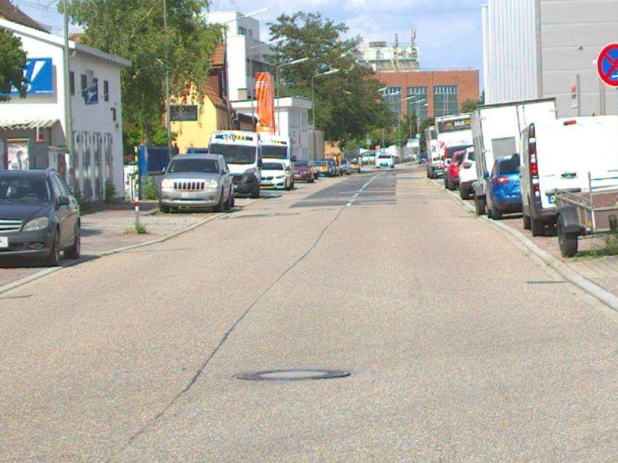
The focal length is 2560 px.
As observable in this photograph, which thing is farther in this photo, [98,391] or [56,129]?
[56,129]

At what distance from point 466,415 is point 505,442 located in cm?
143

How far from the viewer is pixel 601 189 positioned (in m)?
37.4

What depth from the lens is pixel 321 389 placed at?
655 inches

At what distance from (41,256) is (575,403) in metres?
23.8

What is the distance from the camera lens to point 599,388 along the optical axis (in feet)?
53.5

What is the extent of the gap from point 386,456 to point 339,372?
489cm

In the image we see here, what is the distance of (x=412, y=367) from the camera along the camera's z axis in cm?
1817

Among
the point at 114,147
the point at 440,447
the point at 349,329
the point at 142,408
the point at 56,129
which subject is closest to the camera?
the point at 440,447

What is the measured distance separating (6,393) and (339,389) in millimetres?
2297

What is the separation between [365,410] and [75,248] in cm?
2307

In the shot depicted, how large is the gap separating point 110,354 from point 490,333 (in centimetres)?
320

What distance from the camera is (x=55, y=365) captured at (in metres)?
19.3

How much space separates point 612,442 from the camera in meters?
13.4

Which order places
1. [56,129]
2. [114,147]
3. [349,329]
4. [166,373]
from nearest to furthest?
1. [166,373]
2. [349,329]
3. [56,129]
4. [114,147]

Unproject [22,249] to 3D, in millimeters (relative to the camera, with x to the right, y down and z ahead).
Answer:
(-4216, 266, 37835)

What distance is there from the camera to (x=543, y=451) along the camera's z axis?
13.1 metres

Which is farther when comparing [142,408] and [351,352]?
[351,352]

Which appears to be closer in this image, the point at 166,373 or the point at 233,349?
the point at 166,373

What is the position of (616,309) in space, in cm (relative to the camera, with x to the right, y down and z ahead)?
(290, 73, 2403)

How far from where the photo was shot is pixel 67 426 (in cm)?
1496

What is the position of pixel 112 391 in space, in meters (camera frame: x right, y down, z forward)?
(-1.31, 1.05, 17.04)

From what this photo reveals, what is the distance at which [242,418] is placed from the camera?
49.3 feet
